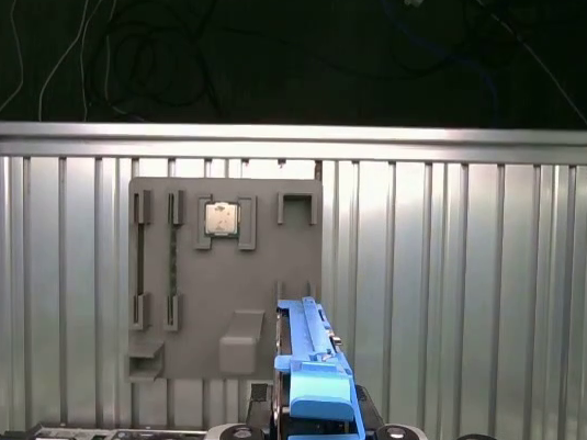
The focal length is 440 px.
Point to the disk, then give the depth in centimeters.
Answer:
(311, 376), 12.4 centimeters

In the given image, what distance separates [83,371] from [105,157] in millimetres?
240

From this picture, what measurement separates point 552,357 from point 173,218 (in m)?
0.442

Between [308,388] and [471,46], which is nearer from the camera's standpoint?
[308,388]

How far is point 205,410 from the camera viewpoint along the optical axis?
0.473 metres

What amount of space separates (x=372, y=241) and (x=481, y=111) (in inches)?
40.95

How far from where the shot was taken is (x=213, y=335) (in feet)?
1.529

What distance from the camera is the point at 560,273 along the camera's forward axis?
18.96 inches

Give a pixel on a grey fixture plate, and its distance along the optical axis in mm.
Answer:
[223,285], 465 mm

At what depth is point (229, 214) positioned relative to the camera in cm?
45.4

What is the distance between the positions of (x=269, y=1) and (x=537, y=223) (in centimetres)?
111.9

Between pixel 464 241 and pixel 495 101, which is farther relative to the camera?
pixel 495 101

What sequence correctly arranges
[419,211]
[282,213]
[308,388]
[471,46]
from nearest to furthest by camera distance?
1. [308,388]
2. [282,213]
3. [419,211]
4. [471,46]

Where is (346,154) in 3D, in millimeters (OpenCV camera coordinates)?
(57, -72, 477)

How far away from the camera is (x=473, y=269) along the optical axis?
480 mm

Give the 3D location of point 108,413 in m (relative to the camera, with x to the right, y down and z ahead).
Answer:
(-0.208, 0.216, 0.472)

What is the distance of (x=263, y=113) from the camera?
1.319 meters

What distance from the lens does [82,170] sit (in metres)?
0.472

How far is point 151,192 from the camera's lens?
1.516ft

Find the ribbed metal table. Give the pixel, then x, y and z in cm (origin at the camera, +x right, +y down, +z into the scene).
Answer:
(462,297), at (18.7, 8.6, 47.9)
